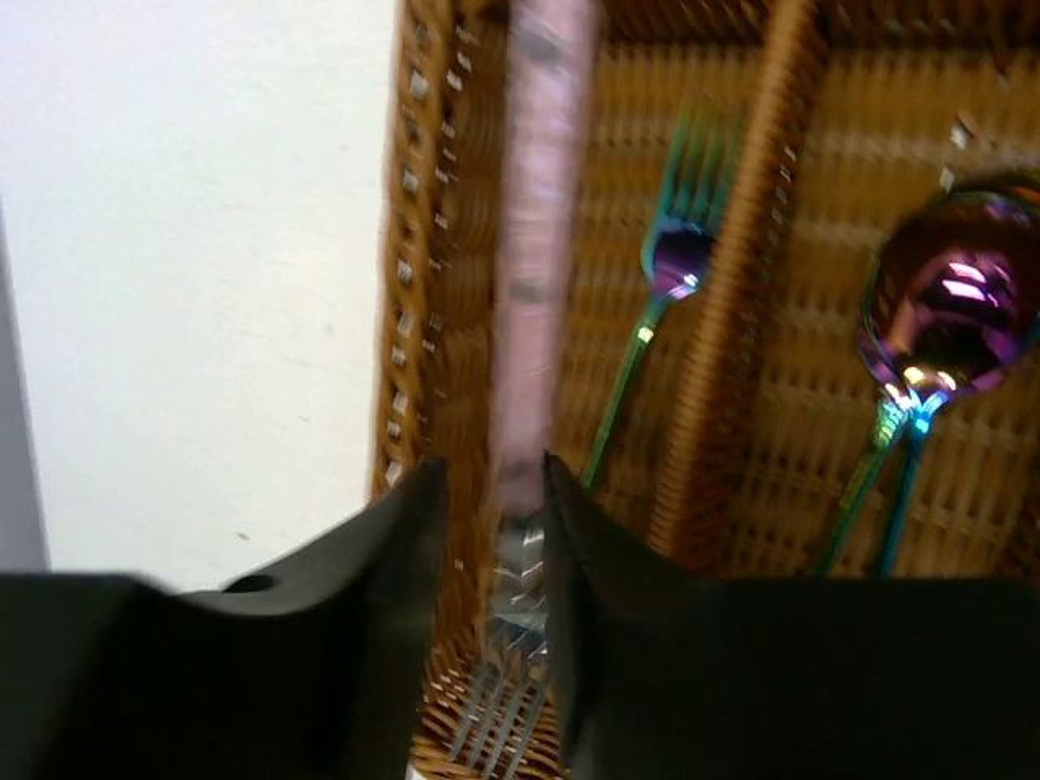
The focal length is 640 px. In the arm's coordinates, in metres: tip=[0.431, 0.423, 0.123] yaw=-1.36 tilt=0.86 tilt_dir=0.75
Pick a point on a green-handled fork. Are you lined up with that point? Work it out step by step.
Green-handled fork: pixel (706, 142)
Spot straight below the gripper: (636, 407)
Error right in the image ≈ 0.021 m
Error up in the image ≈ 0.087 m
Image right, in the arm's axes = (cos(yaw), sin(yaw)) = (cos(-1.36), sin(-1.36)) = (0.209, -0.978)
Image up, in the arm's axes = (-sin(yaw), cos(yaw)) = (0.978, 0.209)
Move = error right · image right + error up · image up = 0.021 · (0.209, -0.978) + 0.087 · (0.978, 0.209) = (0.089, -0.002) m
New position = tip + move = (0.431, 0.423) + (0.089, -0.002) = (0.520, 0.421) m
Distance to move = √(0.089² + (-0.002)²) = 0.089 m
Lined up (within 0.02 m)? 0.089 ≥ 0.02, so no
